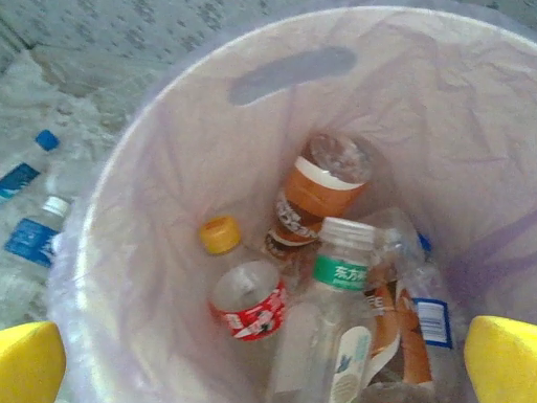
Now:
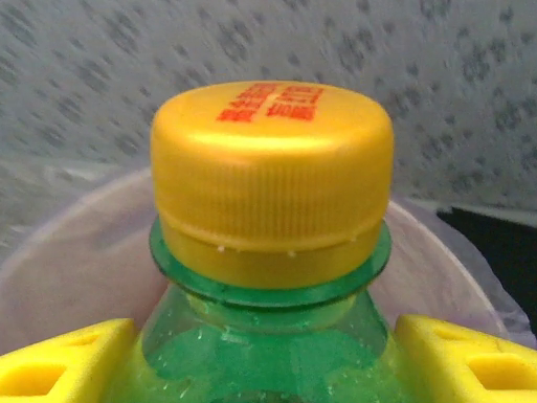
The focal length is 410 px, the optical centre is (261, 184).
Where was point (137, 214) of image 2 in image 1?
[271, 68]
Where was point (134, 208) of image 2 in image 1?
[269, 61]
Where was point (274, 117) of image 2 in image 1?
out of view
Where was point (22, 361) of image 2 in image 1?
on the gripper
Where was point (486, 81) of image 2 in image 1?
out of view
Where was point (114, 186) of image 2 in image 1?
[254, 32]
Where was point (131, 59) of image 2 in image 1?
out of view
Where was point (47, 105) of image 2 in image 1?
[192, 10]
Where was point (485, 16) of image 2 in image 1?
out of view
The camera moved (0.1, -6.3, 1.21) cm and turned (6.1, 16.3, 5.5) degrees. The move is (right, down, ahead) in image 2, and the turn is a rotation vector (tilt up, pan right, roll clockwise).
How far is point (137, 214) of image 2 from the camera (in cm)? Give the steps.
Match in image 1: (271, 68)
Lens distortion: small
With the camera's turn undone = (271, 68) rotated by (-6.1, -16.3, -5.5) degrees = (144, 116)
Shift in y = 116 - 214 = -98 px
Pixels from centre = 116 - 184 = -68 px
Depth = (focal length × move down - pixels from centre × move ahead) / shift = (410 × (-6.3) - (-68) × 1.21) / (-98) = (-2583 - (-82.28)) / (-98) = -2500.72 / (-98) = 25.5 cm
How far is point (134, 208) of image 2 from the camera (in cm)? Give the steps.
Match in image 1: (269, 61)
Lens distortion: small
With the camera's turn undone = (269, 61) rotated by (-6.1, -16.3, -5.5) degrees = (141, 109)
Shift in y = 109 - 208 = -99 px
Pixels from centre = 109 - 184 = -75 px
Depth = (focal length × move down - pixels from centre × move ahead) / shift = (410 × (-6.3) - (-75) × 1.21) / (-99) = (-2583 - (-90.75)) / (-99) = -2492.25 / (-99) = 25.2 cm
